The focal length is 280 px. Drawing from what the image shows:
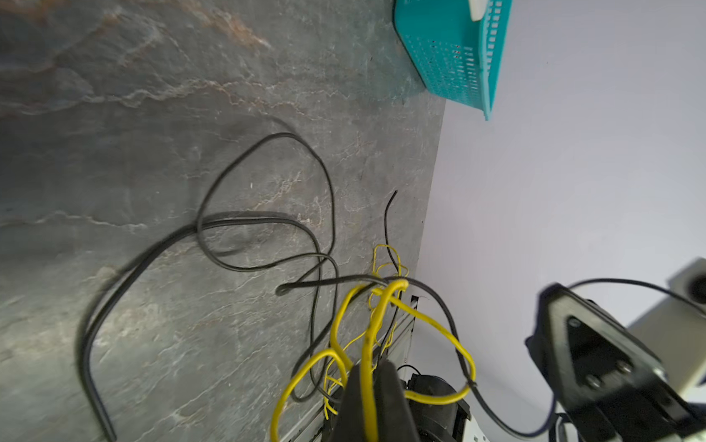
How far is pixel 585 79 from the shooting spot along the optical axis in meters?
0.55

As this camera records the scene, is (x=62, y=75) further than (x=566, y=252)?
No

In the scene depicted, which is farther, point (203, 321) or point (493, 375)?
point (493, 375)

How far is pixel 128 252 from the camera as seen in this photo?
0.13 m

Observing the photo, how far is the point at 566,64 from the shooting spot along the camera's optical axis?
1.831ft

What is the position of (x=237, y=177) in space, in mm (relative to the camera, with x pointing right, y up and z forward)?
(-70, 25, 176)

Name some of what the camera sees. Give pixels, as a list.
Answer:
- yellow cable (393, 287)

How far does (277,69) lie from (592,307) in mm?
253

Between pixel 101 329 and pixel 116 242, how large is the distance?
36mm

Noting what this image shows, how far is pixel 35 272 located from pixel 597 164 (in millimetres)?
757

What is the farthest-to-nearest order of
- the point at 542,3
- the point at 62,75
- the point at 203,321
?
1. the point at 542,3
2. the point at 203,321
3. the point at 62,75

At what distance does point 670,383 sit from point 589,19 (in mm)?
660

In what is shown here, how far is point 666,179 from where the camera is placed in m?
0.49

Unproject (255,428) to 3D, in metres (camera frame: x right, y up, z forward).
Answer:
(-0.078, -0.156, 0.232)

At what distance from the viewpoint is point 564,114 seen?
0.56 meters

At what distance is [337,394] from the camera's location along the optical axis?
1.183ft

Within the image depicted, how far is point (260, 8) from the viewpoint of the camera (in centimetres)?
16.8

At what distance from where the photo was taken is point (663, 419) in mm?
166
